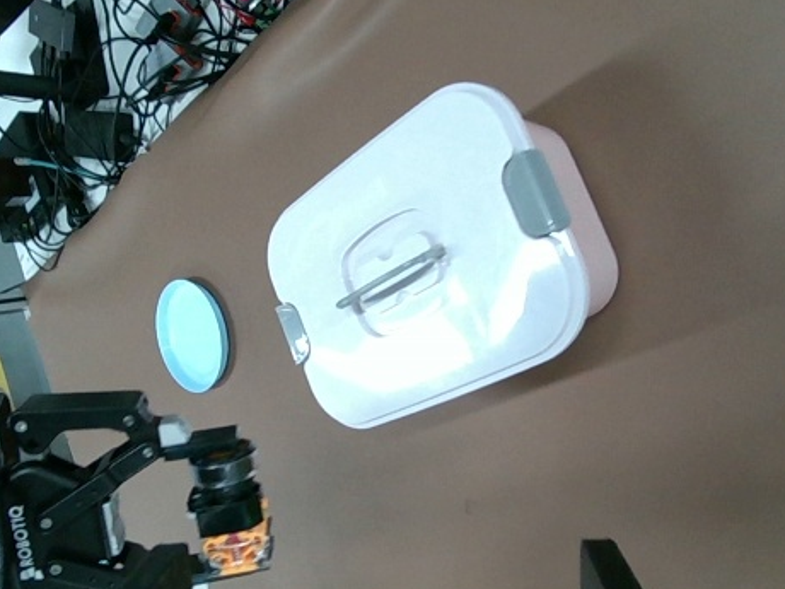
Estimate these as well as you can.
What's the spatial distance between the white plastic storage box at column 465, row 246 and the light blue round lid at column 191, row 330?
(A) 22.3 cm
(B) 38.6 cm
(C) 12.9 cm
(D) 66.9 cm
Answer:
(D)
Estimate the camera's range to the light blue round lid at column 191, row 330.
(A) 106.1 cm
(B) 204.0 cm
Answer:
(A)
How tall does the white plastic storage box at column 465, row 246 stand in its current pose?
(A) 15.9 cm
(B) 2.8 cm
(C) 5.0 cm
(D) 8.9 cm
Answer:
(A)
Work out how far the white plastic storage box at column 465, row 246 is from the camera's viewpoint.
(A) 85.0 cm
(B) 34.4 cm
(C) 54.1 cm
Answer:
(C)
